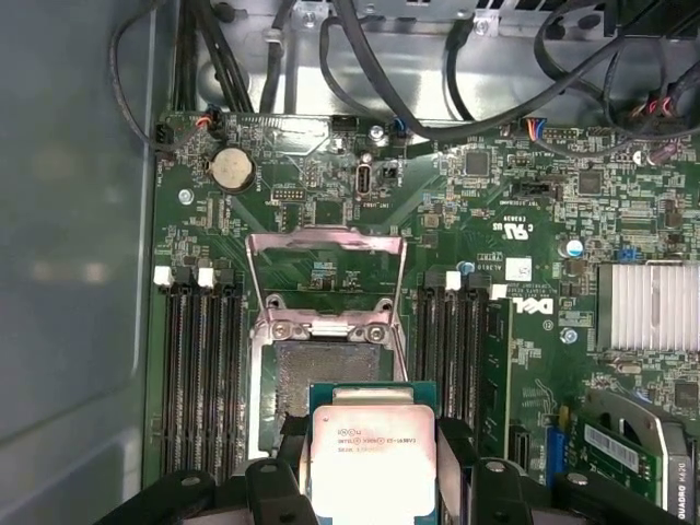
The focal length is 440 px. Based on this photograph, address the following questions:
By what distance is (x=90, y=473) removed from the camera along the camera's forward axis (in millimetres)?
178

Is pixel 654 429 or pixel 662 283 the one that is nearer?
pixel 654 429

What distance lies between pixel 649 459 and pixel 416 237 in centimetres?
13.0

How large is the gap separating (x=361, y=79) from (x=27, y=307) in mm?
188

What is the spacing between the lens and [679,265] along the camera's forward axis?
0.712 feet

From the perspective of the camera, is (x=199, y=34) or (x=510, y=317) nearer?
(x=510, y=317)

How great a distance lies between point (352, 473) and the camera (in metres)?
0.149

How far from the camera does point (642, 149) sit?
22.2 cm

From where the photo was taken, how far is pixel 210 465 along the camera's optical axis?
0.705 ft

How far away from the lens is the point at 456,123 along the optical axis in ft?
0.721

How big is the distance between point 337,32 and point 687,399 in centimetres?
26.6

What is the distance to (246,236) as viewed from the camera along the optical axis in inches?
8.62

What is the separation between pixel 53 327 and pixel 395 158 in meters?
0.165

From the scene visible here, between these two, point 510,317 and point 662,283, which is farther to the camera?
point 662,283

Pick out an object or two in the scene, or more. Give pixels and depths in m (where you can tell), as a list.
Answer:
- open socket (323, 376)
- cpu (372, 445): 0.149 m

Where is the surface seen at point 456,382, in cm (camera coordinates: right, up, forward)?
(5.4, -5.7, 21.6)

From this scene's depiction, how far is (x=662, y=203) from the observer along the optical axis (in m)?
0.221

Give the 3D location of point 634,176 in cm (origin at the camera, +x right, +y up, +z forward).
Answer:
(14.8, 4.8, 22.1)
